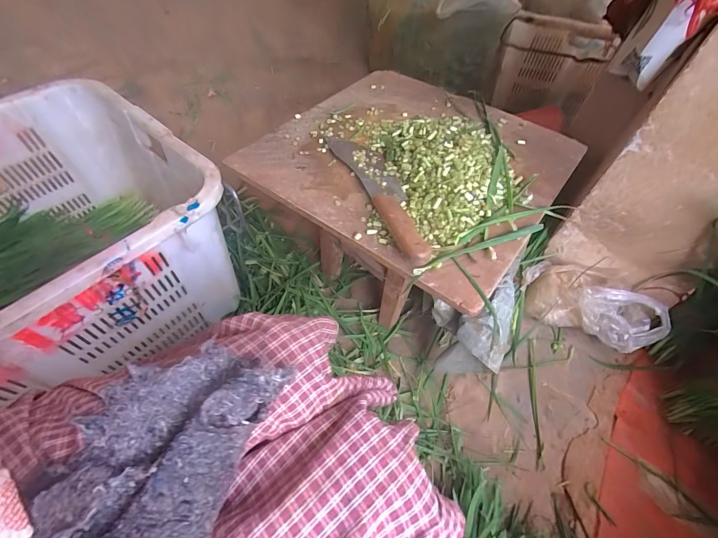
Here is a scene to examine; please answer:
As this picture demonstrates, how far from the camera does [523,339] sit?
0.767 m

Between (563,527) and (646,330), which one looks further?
(646,330)

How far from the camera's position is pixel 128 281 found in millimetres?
491

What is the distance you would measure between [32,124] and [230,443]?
0.738 meters

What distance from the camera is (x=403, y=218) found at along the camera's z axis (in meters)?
0.440

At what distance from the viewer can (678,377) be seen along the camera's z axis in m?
0.728

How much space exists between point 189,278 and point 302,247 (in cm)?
33.7

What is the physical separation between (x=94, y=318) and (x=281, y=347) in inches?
13.97

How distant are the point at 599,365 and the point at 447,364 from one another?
14.55 inches

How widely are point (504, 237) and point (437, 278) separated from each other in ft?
0.376

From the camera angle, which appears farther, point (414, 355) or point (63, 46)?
point (63, 46)

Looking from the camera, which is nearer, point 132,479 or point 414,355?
point 132,479

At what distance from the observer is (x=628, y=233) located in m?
0.730

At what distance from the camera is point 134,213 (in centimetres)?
79.0

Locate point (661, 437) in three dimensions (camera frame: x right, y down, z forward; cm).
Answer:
(60.1, 33.4, 69.4)

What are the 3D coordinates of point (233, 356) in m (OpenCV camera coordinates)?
(-0.102, 0.071, 0.283)

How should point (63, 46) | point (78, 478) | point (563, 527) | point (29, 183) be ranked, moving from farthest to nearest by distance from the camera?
point (63, 46)
point (29, 183)
point (563, 527)
point (78, 478)

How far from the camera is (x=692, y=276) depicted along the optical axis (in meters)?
0.697

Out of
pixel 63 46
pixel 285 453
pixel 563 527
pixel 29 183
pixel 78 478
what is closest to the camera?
pixel 78 478

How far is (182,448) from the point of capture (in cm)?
23.7

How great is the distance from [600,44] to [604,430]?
3.813 feet

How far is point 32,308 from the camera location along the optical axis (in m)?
0.386

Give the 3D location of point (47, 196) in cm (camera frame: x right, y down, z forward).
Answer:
(-63.3, -14.7, 70.9)
